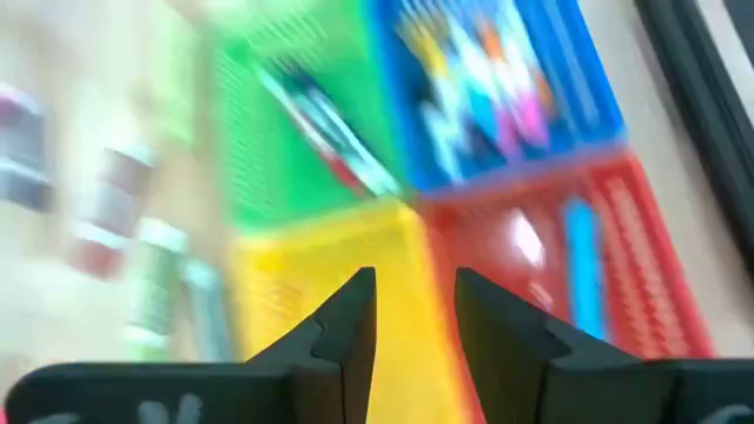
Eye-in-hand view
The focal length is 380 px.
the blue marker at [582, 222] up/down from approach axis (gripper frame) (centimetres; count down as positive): 2.6
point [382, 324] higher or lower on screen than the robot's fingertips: lower
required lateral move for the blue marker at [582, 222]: right
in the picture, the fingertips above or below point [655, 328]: above
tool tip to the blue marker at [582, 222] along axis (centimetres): 11.0
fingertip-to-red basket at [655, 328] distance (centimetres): 15.4
